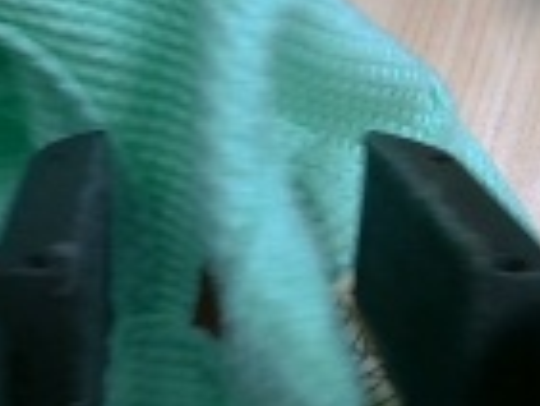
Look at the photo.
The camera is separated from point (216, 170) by 3.7 inches.
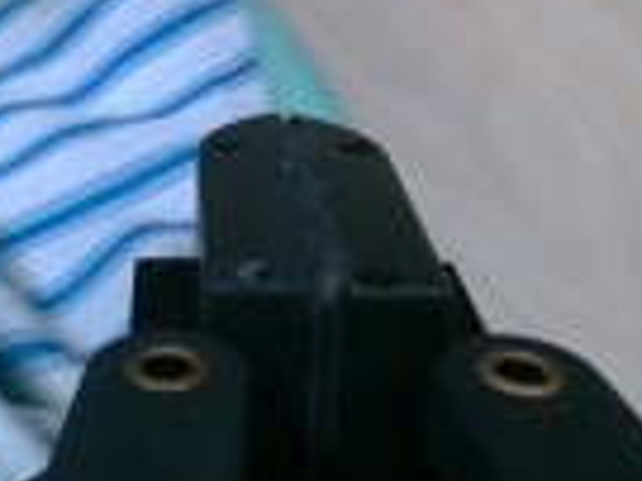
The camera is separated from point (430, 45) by 8.4 inches.
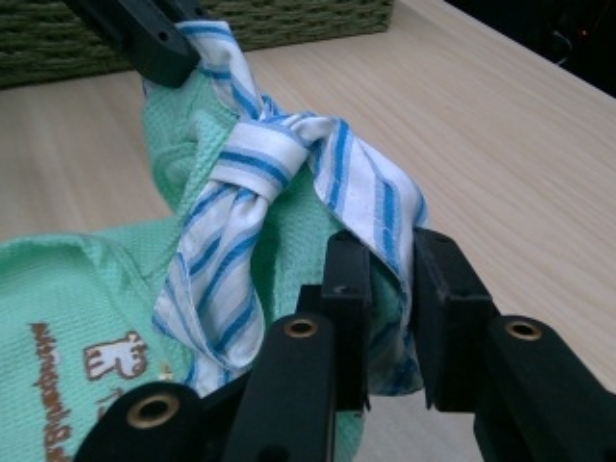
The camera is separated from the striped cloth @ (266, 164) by 3.6 inches.
